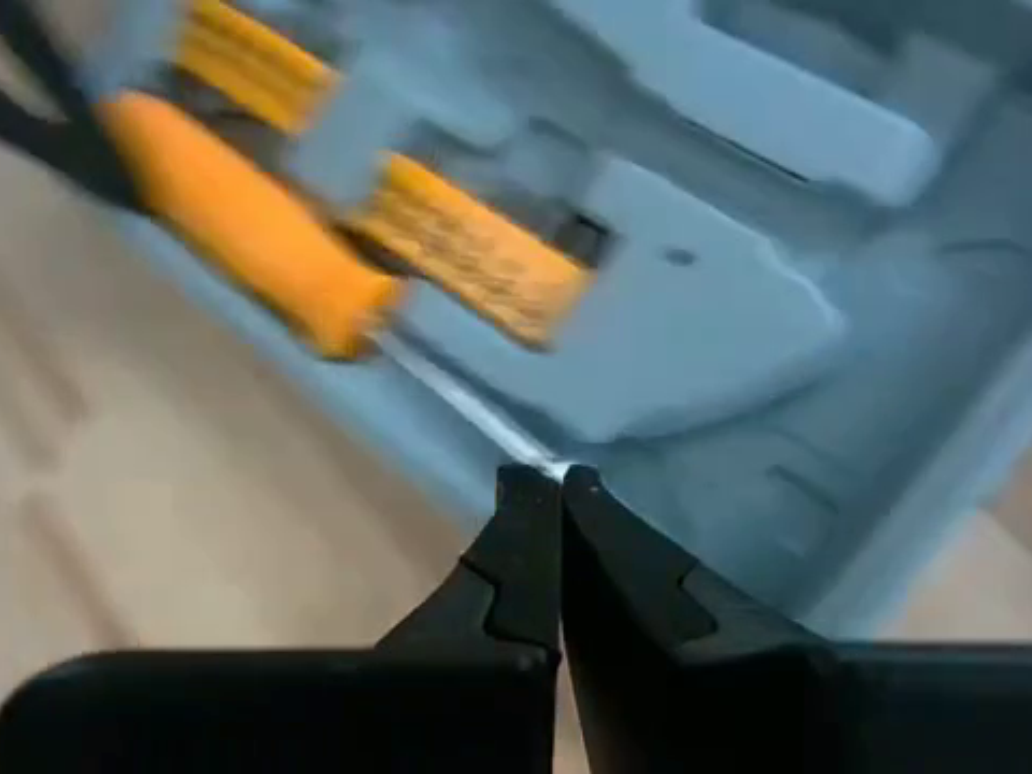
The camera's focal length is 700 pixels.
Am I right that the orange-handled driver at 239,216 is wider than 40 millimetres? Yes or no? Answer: no
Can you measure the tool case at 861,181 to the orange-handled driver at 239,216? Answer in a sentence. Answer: The straight-line distance between the tool case at 861,181 and the orange-handled driver at 239,216 is 115 millimetres.
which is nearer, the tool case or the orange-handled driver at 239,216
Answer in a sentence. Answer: Between the tool case and the orange-handled driver at 239,216, the one that comes first in depth is the tool case.
